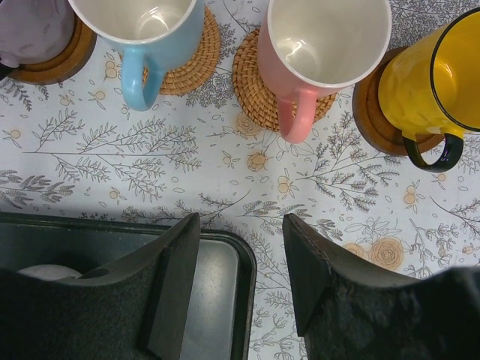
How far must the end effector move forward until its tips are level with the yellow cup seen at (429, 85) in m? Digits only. 0.108
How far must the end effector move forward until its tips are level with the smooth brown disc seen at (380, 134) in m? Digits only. 0.145
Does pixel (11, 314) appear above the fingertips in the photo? no
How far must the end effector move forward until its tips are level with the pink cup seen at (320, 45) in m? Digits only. 0.185
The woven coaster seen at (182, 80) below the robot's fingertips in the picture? no
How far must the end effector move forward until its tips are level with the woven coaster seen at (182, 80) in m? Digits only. 0.172
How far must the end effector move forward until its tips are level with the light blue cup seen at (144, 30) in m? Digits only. 0.200
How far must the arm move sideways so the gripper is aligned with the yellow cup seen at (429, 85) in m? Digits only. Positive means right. 0.135
